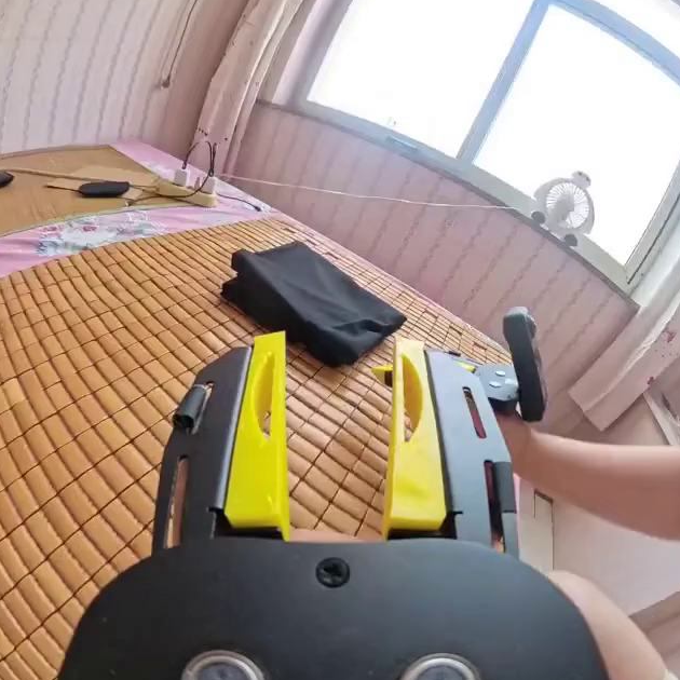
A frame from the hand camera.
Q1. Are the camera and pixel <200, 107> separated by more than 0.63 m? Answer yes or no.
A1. Yes

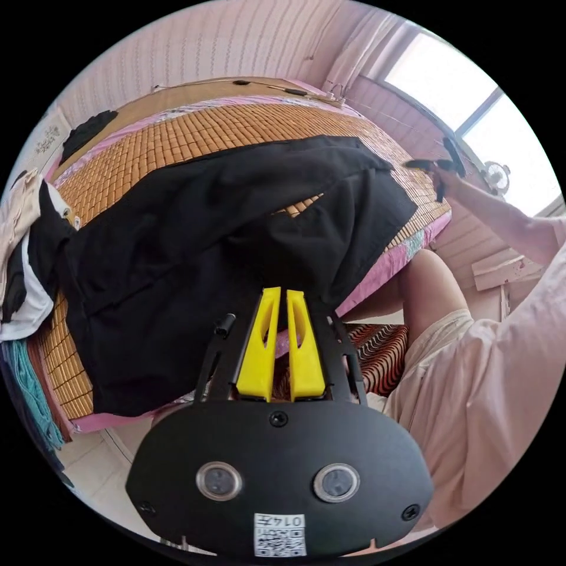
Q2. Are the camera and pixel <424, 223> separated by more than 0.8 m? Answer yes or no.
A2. No

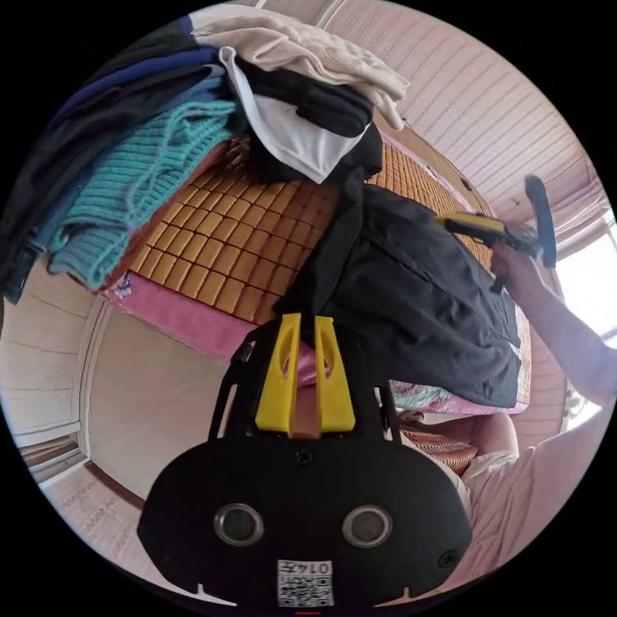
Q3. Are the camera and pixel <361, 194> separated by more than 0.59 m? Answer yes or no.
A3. No

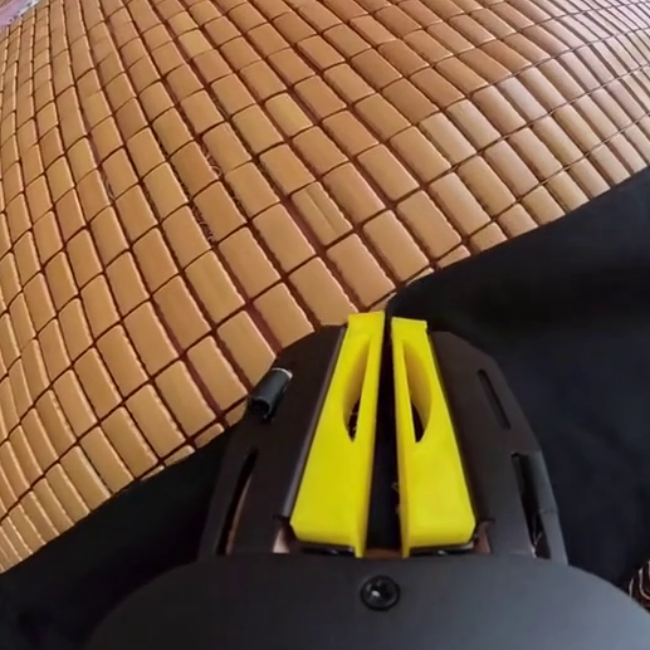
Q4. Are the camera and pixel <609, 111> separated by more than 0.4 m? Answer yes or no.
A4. No

